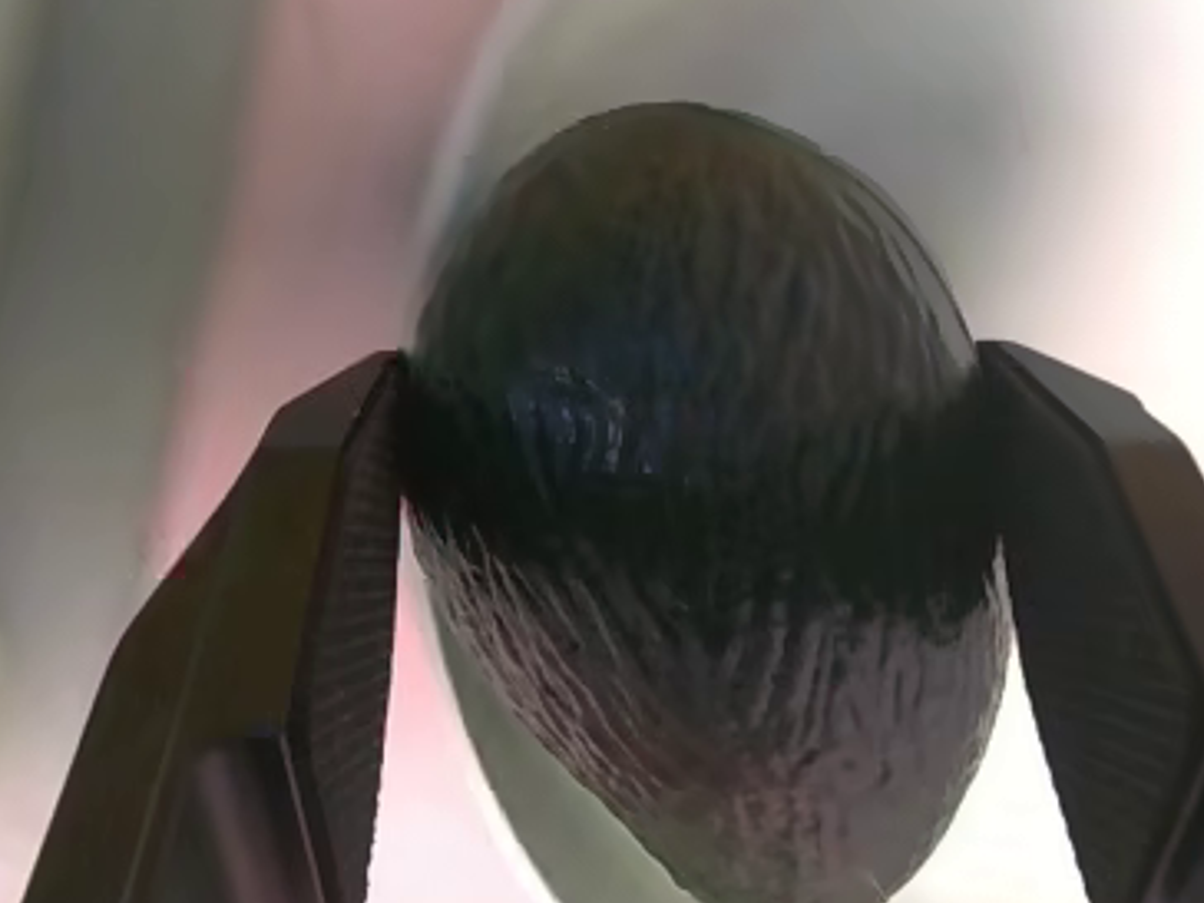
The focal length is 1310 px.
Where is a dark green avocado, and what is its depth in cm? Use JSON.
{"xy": [692, 421], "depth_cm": 10.3}
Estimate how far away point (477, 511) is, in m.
0.11
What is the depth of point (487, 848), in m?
0.16
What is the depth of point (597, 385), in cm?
10.4
